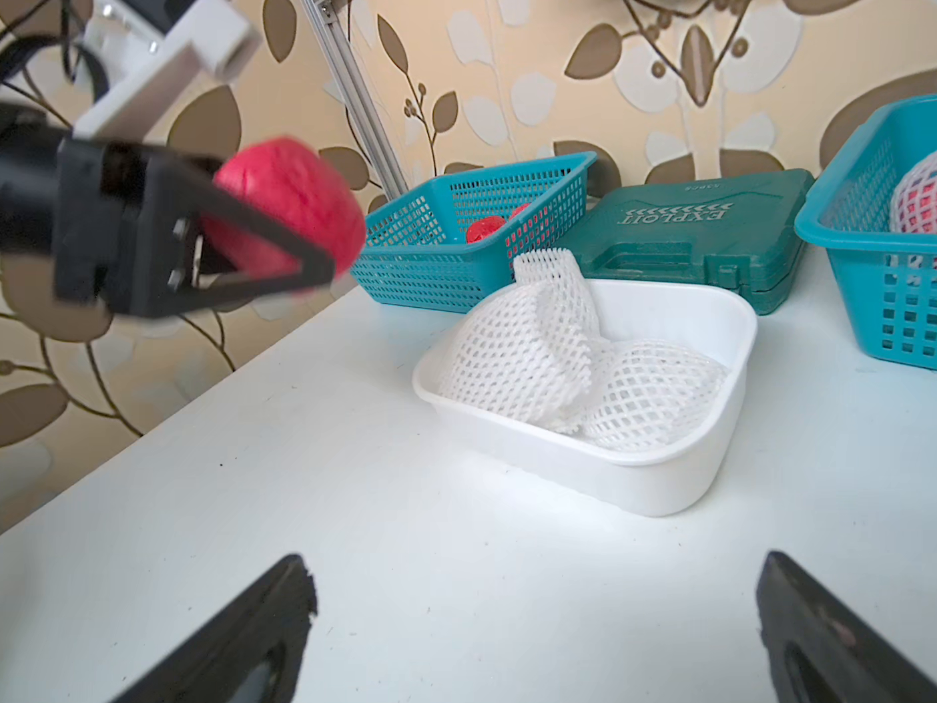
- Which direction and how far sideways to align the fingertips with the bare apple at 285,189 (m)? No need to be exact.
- left 0.13 m
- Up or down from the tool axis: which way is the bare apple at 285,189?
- up
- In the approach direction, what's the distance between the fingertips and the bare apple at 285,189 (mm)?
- approx. 180 mm
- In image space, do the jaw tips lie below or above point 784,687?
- above
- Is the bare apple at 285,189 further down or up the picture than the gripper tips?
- up
